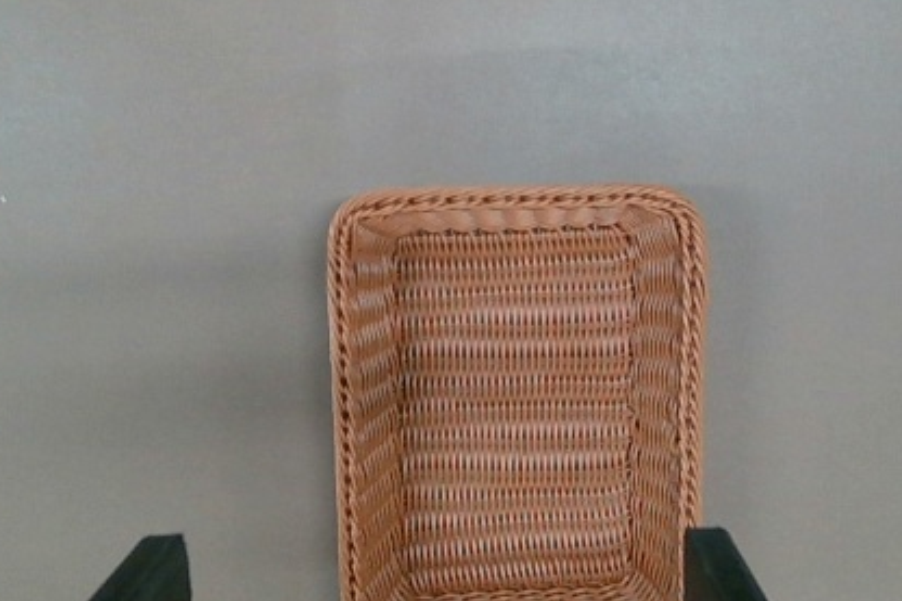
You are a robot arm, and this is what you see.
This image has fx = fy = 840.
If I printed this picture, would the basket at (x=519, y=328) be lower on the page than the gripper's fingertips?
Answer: no
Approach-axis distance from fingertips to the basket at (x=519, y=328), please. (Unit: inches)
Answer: 17.0
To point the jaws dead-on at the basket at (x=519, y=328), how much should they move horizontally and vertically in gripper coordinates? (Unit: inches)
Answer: 1.3 to the right / 2.1 down
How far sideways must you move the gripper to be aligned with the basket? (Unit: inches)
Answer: 1.3 to the right
